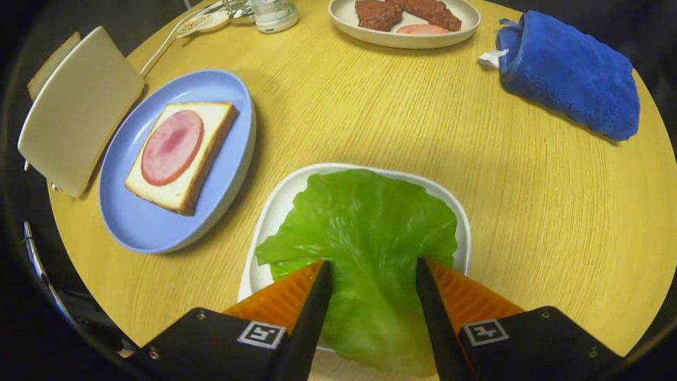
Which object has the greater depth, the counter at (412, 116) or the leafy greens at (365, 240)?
The counter.
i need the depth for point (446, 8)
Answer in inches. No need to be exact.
9in.
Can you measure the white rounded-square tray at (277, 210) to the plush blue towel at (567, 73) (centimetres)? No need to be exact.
29cm.
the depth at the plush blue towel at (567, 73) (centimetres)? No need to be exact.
13cm.
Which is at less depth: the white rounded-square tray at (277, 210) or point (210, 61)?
The white rounded-square tray at (277, 210).
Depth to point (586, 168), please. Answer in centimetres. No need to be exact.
14cm.
